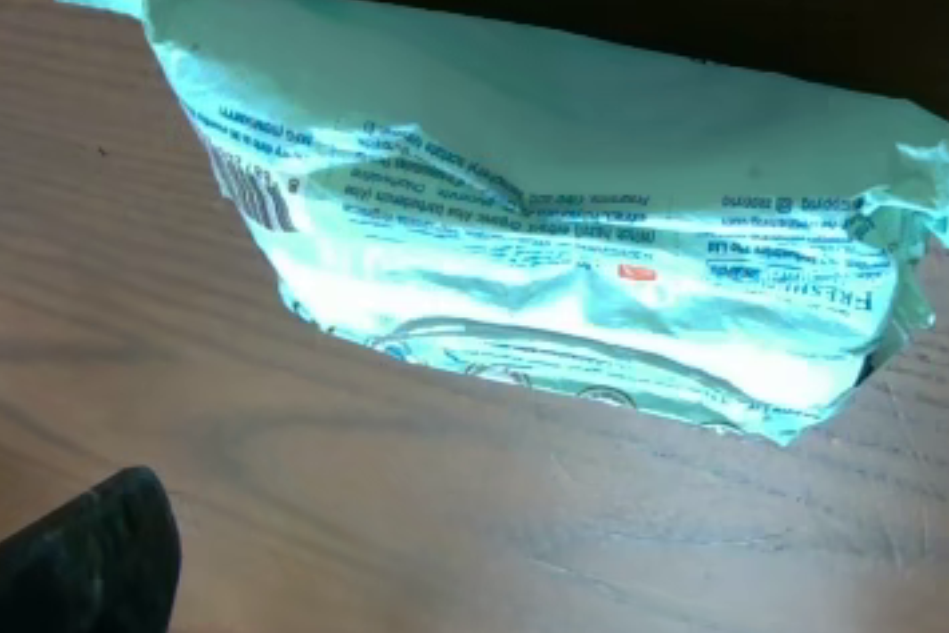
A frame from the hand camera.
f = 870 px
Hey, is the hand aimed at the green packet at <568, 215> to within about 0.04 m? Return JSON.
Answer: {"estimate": true}
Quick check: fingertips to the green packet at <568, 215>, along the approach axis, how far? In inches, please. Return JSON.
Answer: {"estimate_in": 1.0}
